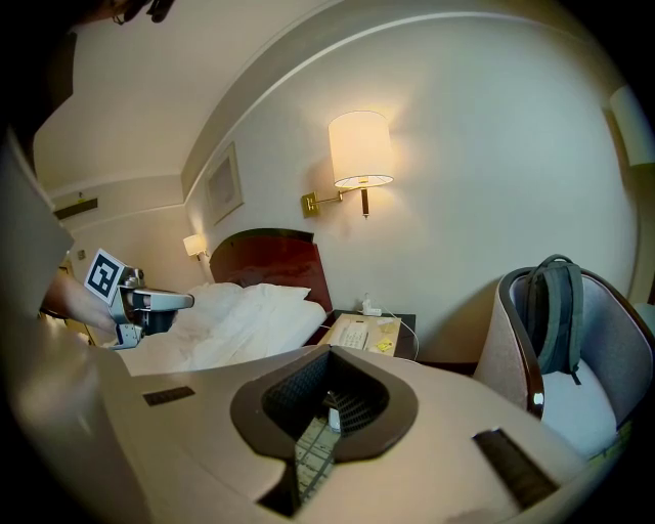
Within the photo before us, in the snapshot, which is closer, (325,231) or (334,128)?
(334,128)

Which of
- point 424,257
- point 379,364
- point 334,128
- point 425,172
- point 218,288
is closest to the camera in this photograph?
point 379,364

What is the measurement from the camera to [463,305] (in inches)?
24.79

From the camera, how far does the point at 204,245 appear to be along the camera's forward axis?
1.970 meters

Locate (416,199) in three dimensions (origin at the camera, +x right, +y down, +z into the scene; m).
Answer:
(0.400, -0.302, 0.615)

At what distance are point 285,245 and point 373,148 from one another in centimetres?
81.4

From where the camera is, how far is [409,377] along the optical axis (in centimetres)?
6.4

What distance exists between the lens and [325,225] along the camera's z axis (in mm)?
883

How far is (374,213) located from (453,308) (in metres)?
0.648

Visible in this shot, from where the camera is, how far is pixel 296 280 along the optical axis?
1.119m

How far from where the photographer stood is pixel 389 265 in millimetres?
773

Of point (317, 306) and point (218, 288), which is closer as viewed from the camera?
point (317, 306)

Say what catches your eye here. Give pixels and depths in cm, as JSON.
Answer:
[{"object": "lit wall lamp", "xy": [361, 149], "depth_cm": 46.5}]

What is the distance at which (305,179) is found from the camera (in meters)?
0.849

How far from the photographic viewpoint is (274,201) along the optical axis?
1017 mm

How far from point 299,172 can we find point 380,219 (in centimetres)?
56.7

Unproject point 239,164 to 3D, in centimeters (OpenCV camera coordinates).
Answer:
(-76.3, -88.1, 109.5)

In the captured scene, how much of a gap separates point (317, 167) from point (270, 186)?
410 mm
